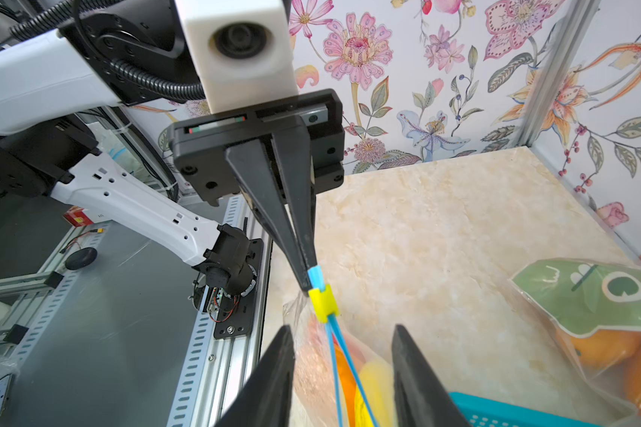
Query: The slider at pixel (320, 302): still ahead of the fingertips after they advance 0.9 cm in the direction they face?
Result: Yes
Query: Q: lateral offset of the slider at pixel (320, 302) from the end effector's fingertips. Answer in centimeters. Positive means right.
Result: -1.3
